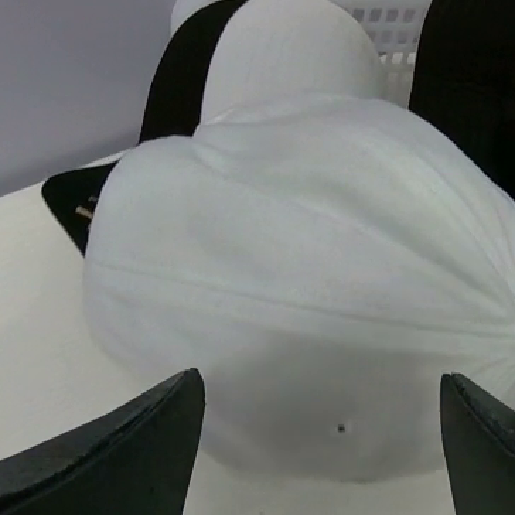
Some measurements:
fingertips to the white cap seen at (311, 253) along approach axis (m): 0.043
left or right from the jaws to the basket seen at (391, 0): right
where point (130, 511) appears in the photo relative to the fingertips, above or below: below
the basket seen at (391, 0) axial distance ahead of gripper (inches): 10.3
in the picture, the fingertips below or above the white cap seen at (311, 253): below
